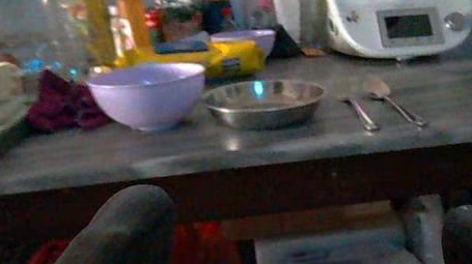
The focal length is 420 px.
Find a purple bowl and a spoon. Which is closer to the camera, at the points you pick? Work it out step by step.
Purple bowl: pixel (147, 97), depth ≈ 46.7 cm
Spoon: pixel (380, 90), depth ≈ 58.1 cm
Compare the depths: 46.7 < 58.1
Closer to the camera: purple bowl
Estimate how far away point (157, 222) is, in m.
0.089
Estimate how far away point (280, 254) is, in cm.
102.6
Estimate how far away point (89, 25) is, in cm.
89.1
